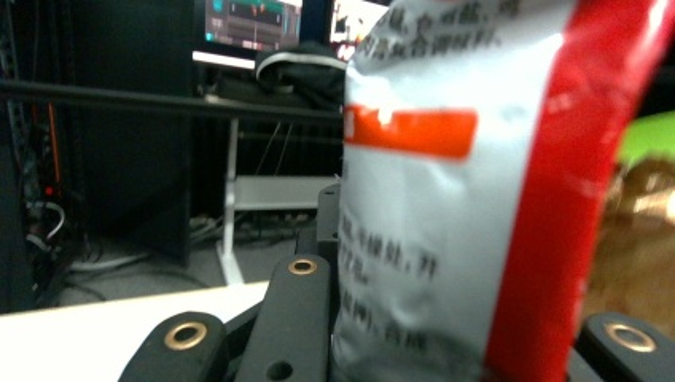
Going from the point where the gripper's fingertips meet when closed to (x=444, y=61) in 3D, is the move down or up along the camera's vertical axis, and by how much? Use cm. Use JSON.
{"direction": "up", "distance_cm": 2.9}

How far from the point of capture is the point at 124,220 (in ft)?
4.478

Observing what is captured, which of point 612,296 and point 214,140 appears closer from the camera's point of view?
point 612,296

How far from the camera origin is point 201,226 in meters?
1.761

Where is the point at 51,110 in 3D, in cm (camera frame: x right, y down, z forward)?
(-107.2, -30.3, 128.4)

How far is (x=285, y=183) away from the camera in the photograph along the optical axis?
163.5cm

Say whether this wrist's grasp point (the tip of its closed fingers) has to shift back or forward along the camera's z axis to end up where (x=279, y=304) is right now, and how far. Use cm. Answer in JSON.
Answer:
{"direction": "back", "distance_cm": 4.1}

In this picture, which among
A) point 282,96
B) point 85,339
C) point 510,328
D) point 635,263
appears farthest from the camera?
point 282,96

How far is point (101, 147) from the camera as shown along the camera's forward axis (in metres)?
1.314

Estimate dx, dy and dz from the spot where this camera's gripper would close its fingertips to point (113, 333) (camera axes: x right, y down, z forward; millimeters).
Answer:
(-183, 103, 153)

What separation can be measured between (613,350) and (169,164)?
1322 mm

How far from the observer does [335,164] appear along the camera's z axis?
1.854 metres

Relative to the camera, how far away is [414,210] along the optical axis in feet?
0.197

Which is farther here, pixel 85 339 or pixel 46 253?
pixel 46 253

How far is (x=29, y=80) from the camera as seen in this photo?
1.222 meters

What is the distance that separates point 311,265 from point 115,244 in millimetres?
1772

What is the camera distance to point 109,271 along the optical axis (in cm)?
138.5

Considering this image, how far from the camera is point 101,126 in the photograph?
50.83 inches

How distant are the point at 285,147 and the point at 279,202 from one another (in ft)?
0.920

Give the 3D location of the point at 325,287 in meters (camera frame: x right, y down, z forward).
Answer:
(-0.003, 0.022, 0.079)

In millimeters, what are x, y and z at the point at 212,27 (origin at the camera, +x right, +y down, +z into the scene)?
(-454, -594, 1248)

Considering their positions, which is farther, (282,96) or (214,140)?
(214,140)

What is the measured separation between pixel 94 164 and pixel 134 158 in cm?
22.4

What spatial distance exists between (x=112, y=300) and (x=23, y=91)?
822 millimetres

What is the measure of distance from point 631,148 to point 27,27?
167.4 cm

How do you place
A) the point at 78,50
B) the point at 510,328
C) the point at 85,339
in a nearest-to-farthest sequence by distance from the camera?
1. the point at 510,328
2. the point at 85,339
3. the point at 78,50

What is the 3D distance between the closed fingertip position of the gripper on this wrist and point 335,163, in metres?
1.742
